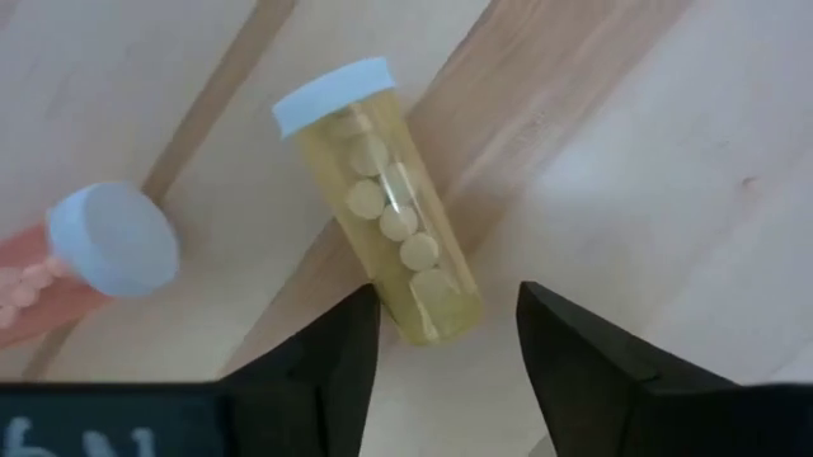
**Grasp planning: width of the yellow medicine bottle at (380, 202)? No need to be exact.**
2 cm

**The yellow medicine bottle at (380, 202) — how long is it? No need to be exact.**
6 cm

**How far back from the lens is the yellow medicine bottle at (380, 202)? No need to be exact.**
9 cm

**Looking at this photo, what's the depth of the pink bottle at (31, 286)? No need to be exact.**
10 cm

